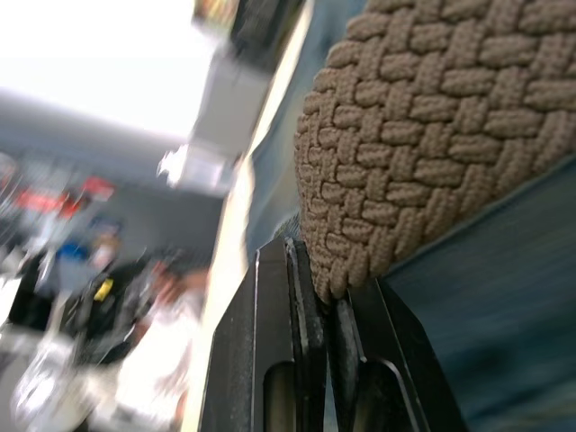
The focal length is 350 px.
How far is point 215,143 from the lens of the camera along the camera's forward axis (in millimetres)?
808

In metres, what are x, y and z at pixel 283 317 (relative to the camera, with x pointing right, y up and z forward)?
(0.000, -0.018, 0.060)

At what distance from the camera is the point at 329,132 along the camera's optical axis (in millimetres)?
65

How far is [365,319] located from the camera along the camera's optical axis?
61 millimetres

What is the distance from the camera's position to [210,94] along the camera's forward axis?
2.464 feet

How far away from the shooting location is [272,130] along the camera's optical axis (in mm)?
521

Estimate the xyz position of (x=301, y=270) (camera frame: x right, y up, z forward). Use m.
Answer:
(0.003, -0.012, 0.070)

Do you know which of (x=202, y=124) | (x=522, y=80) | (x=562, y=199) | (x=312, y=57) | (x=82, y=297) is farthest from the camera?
(x=202, y=124)

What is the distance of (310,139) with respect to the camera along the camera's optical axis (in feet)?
0.225

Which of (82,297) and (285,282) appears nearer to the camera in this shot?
(285,282)

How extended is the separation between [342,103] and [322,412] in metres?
0.054

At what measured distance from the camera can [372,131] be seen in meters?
0.061

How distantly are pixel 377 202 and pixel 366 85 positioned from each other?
0.021 m

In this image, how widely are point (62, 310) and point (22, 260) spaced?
50 mm

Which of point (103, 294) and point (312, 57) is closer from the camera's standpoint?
point (103, 294)

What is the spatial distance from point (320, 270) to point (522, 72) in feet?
0.152

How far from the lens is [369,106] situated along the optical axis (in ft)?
0.201

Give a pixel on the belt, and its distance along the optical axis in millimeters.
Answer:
[451,136], 57 millimeters
